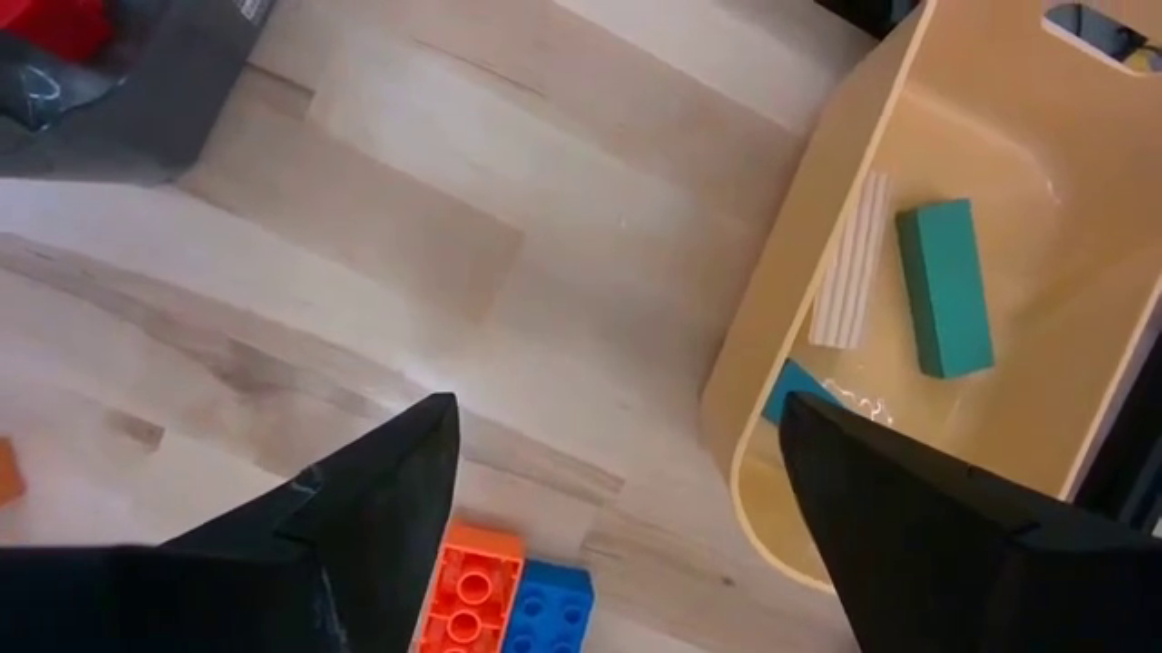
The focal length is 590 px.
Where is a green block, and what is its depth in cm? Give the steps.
Pixel: (934, 227)
Opposite edges: (932, 206), (959, 376)
Size in the image = sqrt((959 - 932)**2 + (376 - 206)**2) = 172 px
True size ~ 7.2 cm
Depth = focal length * true size / size in the image = 590 * 7.2 / 172 = 24.7 cm
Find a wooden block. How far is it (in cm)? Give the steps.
Pixel: (841, 300)
Opposite edges: (832, 346), (870, 173)
Size in the image = sqrt((870 - 832)**2 + (346 - 173)**2) = 177 px
True size ~ 7.1 cm
Depth = focal length * true size / size in the image = 590 * 7.1 / 177 = 23.7 cm
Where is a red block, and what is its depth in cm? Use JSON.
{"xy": [482, 554], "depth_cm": 22.5}
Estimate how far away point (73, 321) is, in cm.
22.5
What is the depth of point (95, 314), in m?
0.23
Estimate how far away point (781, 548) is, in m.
0.18
